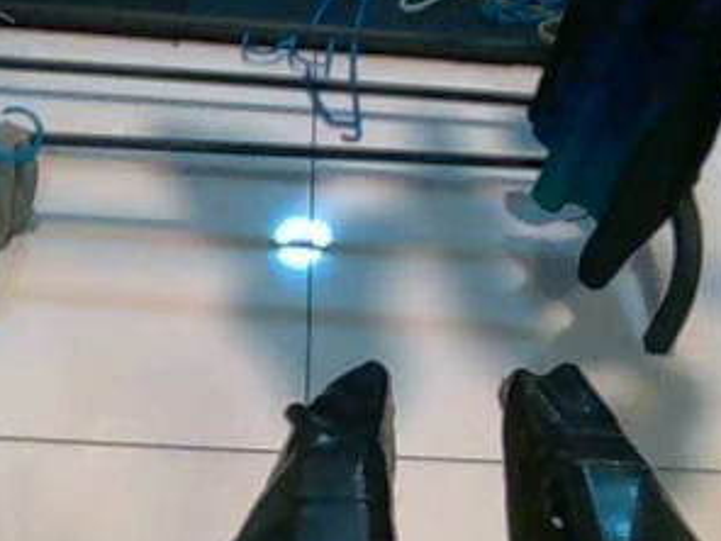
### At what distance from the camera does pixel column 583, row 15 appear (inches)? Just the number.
32.6

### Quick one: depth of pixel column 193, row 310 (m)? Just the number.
0.963

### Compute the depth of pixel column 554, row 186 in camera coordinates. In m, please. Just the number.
0.906

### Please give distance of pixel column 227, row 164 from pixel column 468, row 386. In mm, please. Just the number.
393

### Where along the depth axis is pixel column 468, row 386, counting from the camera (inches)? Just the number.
36.3

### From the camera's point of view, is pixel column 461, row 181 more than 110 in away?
No.

